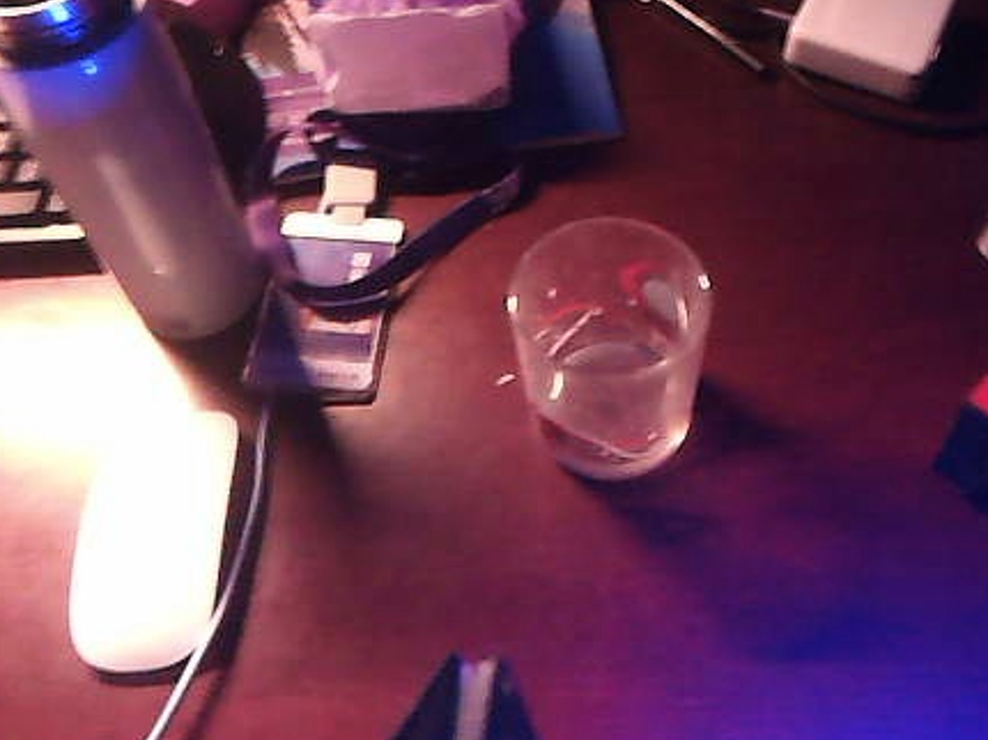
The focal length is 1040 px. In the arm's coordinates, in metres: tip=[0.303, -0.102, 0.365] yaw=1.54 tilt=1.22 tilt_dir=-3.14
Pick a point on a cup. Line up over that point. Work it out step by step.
Cup: at (607, 345)
Where the gripper would land: below the image
Gap right in the image: about -0.002 m
Gap up in the image: about 0.250 m
Image right, in the arm's axes = (cos(yaw), sin(yaw)) = (cos(1.54), sin(1.54)) = (0.031, 1.000)
Image up, in the arm's axes = (-sin(yaw), cos(yaw)) = (-1.000, 0.031)
Move = gap right * image right + gap up * image up = -0.002 * (0.031, 1.000) + 0.250 * (-1.000, 0.031) = (-0.250, 0.006) m
Goal = tip + move = (0.303, -0.102) + (-0.250, 0.006) = (0.053, -0.096) m
Length of the move = sqrt((-0.250)^2 + 0.006^2) = 0.250 m
Lined up before the move (within 0.02 m)? 0.250 >= 0.02, so no
